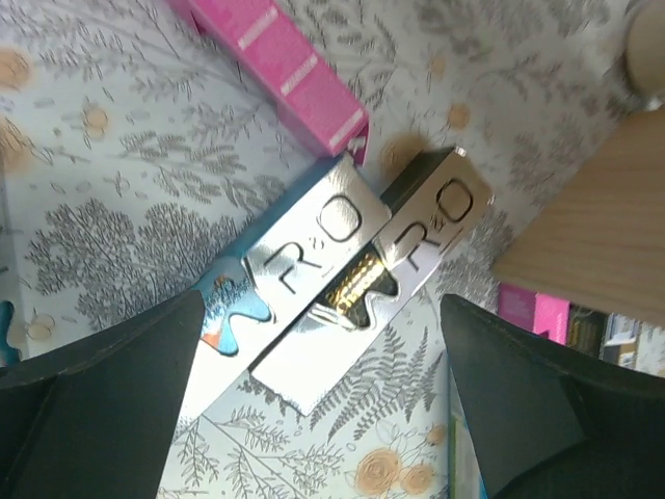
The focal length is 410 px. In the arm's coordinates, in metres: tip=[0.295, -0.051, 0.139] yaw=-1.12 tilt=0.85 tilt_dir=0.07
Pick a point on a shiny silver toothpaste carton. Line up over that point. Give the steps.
Shiny silver toothpaste carton: at (440, 198)
Going straight down, the gripper lands at: (266, 272)
Offset right in the picture: about 0.106 m
Offset up in the picture: about 0.042 m
Picture right, in the arm's axes = (cos(yaw), sin(yaw)) = (cos(-1.12), sin(-1.12)) = (0.436, -0.900)
Picture up, in the arm's axes = (-sin(yaw), cos(yaw)) = (0.900, 0.436)
Move = offset right * picture right + offset up * picture up = 0.106 * (0.436, -0.900) + 0.042 * (0.900, 0.436) = (0.084, -0.077) m
Target = tip + move = (0.295, -0.051) + (0.084, -0.077) = (0.379, -0.128) m
Distance to move = sqrt(0.084^2 + (-0.077)^2) = 0.114 m
Lined up already (within 0.02 m)? 0.114 >= 0.02, so no
